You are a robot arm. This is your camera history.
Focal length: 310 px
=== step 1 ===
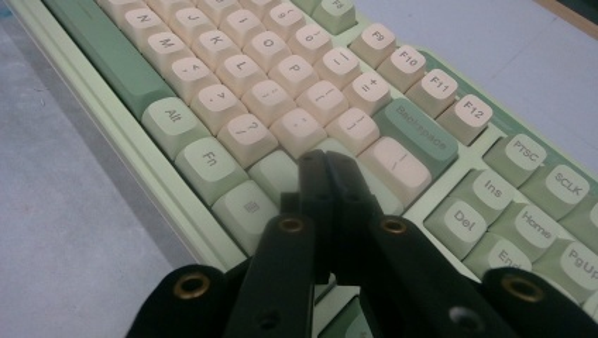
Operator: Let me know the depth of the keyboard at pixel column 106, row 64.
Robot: 4.8in
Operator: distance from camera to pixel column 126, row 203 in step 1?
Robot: 4.8in
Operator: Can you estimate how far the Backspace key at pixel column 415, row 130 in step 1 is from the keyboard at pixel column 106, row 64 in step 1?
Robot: 5.1in
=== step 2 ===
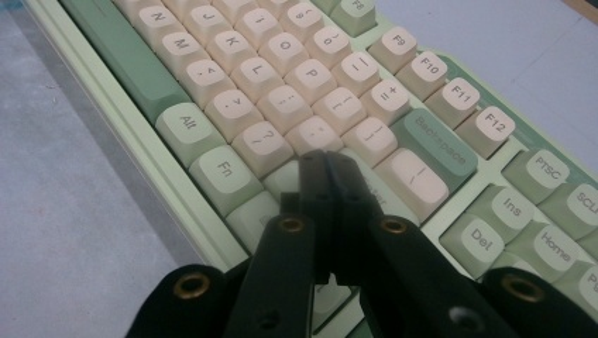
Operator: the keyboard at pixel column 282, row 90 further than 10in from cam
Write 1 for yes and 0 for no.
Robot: 0
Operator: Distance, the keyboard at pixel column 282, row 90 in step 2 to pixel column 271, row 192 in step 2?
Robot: 1.7in
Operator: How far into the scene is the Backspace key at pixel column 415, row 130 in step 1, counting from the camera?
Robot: 5.0in
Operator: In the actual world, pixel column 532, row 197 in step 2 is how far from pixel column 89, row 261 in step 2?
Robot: 6.8in
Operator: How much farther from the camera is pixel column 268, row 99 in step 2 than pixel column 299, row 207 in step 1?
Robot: 1.5in
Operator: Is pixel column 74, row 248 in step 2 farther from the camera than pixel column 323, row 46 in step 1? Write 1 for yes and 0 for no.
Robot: 0
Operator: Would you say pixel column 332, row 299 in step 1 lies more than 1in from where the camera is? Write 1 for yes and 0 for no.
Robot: 1
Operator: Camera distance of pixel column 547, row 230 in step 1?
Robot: 4.4in
